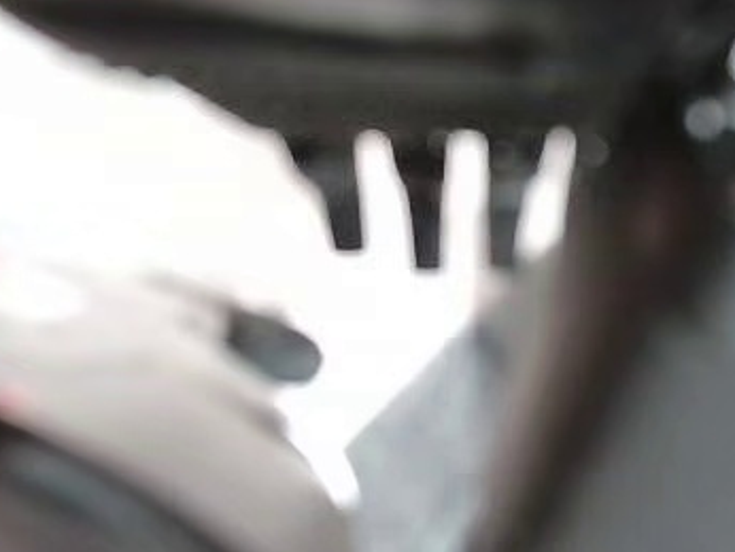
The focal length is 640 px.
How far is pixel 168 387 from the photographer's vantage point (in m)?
0.106

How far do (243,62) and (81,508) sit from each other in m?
0.048

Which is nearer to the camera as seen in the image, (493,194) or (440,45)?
(440,45)

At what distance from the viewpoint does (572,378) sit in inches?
2.52

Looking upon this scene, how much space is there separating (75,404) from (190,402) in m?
0.018

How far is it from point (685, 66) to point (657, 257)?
0.052 ft

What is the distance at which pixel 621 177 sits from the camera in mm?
58

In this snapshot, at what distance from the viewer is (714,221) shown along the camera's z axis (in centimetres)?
4.7

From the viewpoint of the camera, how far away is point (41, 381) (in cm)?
9.4

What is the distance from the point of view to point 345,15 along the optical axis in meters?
0.052

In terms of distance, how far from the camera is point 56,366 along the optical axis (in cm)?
10.4

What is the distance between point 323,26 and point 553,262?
3.8cm

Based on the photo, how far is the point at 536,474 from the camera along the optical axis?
73 millimetres

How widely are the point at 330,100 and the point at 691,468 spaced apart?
0.168 ft

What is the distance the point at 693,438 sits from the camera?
56 millimetres

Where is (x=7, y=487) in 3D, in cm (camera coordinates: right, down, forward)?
(-3.7, 2.3, 7.4)

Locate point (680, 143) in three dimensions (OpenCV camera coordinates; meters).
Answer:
(0.026, -0.011, 0.051)

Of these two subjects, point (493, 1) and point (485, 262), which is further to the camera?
point (485, 262)

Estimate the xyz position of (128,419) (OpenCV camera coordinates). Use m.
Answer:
(-0.031, 0.019, 0.091)
